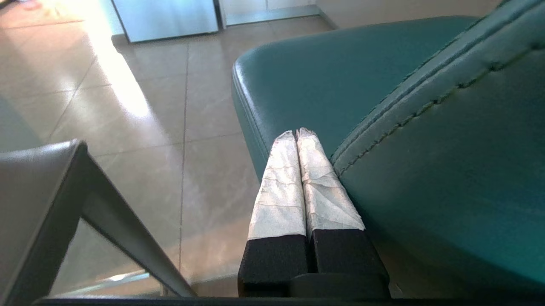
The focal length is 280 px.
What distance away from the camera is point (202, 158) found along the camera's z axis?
3.404 feet

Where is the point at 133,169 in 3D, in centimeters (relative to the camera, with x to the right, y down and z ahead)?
(-51.8, 4.7, 100.8)

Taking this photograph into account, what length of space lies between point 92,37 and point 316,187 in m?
2.203

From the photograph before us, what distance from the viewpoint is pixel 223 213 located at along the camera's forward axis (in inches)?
34.42

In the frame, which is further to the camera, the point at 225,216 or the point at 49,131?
the point at 49,131

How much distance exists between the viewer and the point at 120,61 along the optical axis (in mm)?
1554

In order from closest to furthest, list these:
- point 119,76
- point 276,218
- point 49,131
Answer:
1. point 276,218
2. point 49,131
3. point 119,76

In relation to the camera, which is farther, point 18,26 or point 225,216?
point 18,26

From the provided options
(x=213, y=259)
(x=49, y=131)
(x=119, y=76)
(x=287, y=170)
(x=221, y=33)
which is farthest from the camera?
(x=221, y=33)

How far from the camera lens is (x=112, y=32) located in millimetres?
1720

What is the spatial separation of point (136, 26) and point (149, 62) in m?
0.367

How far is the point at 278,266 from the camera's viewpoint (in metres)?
0.071

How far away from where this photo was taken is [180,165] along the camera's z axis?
1020 millimetres

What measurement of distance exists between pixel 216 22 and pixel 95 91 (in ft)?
2.974

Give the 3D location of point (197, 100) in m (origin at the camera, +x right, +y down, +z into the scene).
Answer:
(-0.357, -0.265, 1.288)

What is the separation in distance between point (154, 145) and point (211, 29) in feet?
3.677

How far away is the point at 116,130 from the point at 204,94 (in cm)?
41.4

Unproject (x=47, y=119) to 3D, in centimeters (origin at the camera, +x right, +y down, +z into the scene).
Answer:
(-100.9, -16.5, 121.1)

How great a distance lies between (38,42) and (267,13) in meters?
1.491

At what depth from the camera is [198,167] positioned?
1.009m

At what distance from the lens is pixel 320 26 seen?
1563mm

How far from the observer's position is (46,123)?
1.193 m
